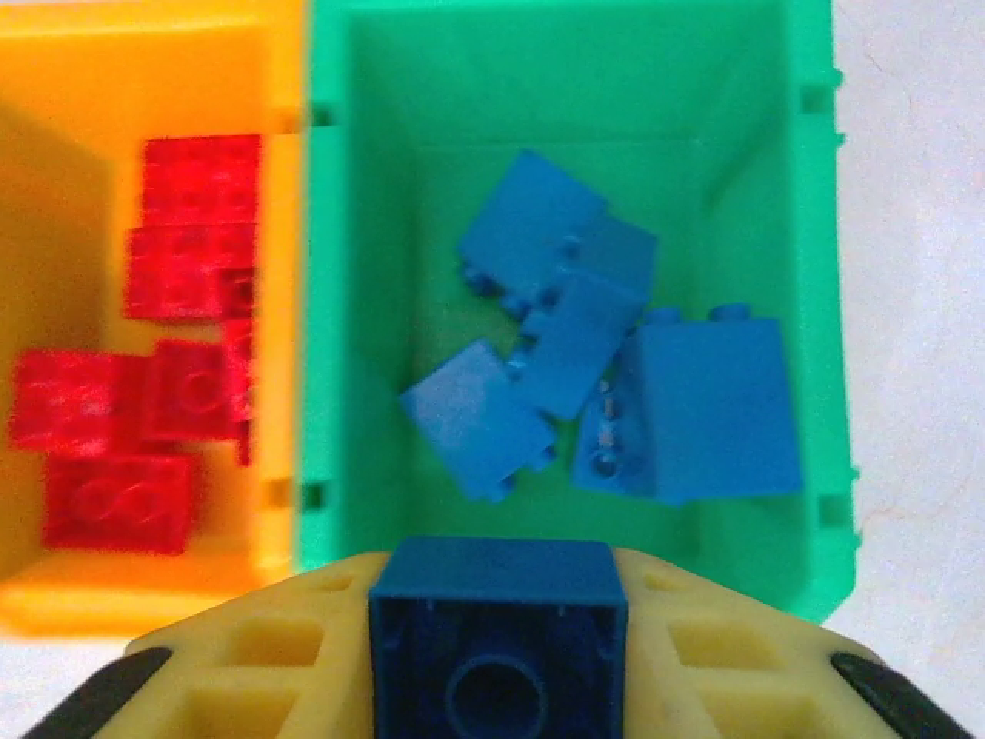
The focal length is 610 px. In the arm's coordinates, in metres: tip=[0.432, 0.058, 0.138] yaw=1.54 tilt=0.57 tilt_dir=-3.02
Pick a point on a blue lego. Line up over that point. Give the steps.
Blue lego: at (467, 408)
Where the gripper would land: (498, 585)
Offset right in the picture ≈ -0.016 m
Offset up in the picture ≈ 0.030 m
Picture right, in the arm's axes = (cos(yaw), sin(yaw)) = (cos(1.54), sin(1.54)) = (0.031, 1.000)
Picture up, in the arm's axes = (-sin(yaw), cos(yaw)) = (-1.000, 0.031)
Move = offset right * picture right + offset up * picture up = -0.016 * (0.031, 1.000) + 0.030 * (-1.000, 0.031) = (-0.030, -0.015) m
Target = tip + move = (0.432, 0.058) + (-0.030, -0.015) = (0.402, 0.043) m
Distance to move = sqrt((-0.030)^2 + (-0.015)^2) = 0.034 m
Already lined up (within 0.02 m)? 0.034 >= 0.02, so no
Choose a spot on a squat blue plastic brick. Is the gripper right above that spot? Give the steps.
Squat blue plastic brick: at (705, 384)
Where the gripper would land: (498, 585)
Offset right in the picture ≈ 0.042 m
Offset up in the picture ≈ 0.034 m
Picture right, in the arm's axes = (cos(yaw), sin(yaw)) = (cos(1.54), sin(1.54)) = (0.031, 1.000)
Picture up, in the arm's axes = (-sin(yaw), cos(yaw)) = (-1.000, 0.031)
Move = offset right * picture right + offset up * picture up = 0.042 * (0.031, 1.000) + 0.034 * (-1.000, 0.031) = (-0.033, 0.043) m
Target = tip + move = (0.432, 0.058) + (-0.033, 0.043) = (0.399, 0.101) m
Distance to move = sqrt((-0.033)^2 + 0.043^2) = 0.054 m
Lined up (within 0.02 m)? 0.054 >= 0.02, so no
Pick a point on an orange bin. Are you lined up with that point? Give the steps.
Orange bin: at (100, 77)
Where the gripper would land: (498, 585)
Offset right in the picture ≈ -0.118 m
Offset up in the picture ≈ 0.121 m
Picture right, in the arm's axes = (cos(yaw), sin(yaw)) = (cos(1.54), sin(1.54)) = (0.031, 1.000)
Picture up, in the arm's axes = (-sin(yaw), cos(yaw)) = (-1.000, 0.031)
Move = offset right * picture right + offset up * picture up = -0.118 * (0.031, 1.000) + 0.121 * (-1.000, 0.031) = (-0.125, -0.114) m
Target = tip + move = (0.432, 0.058) + (-0.125, -0.114) = (0.307, -0.056) m
Distance to move = sqrt((-0.125)^2 + (-0.114)^2) = 0.169 m
Lined up (within 0.02 m)? 0.169 >= 0.02, so no
